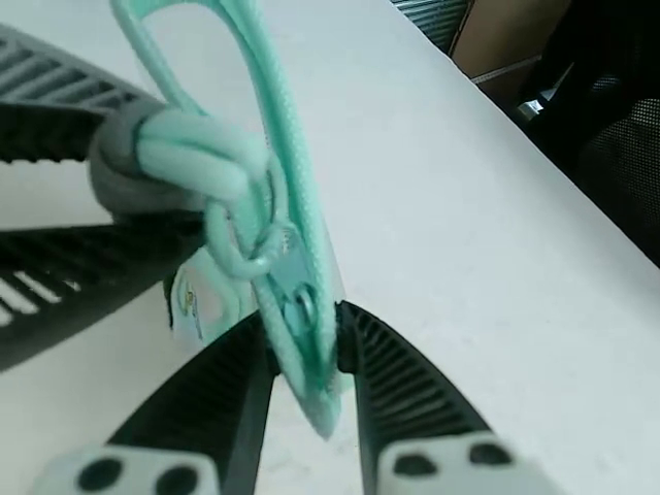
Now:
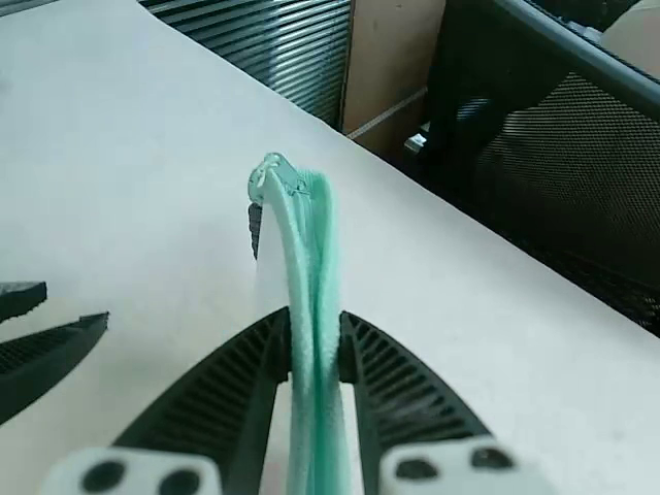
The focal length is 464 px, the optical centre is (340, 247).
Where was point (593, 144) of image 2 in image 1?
out of view
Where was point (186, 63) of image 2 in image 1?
out of view
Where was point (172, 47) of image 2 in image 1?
out of view
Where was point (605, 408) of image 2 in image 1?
out of view
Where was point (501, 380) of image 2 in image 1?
[603, 371]
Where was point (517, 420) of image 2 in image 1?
[610, 418]
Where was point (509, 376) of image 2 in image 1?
[613, 370]
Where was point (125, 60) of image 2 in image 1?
out of view
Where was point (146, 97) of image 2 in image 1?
out of view
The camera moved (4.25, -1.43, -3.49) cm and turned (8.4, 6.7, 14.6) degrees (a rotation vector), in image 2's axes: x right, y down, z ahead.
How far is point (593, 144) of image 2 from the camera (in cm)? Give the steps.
In image 1: out of view, so can't triangulate
Depth ≈ 50.6 cm
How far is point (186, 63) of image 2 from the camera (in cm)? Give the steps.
In image 1: out of view, so can't triangulate
Depth ≈ 58.1 cm
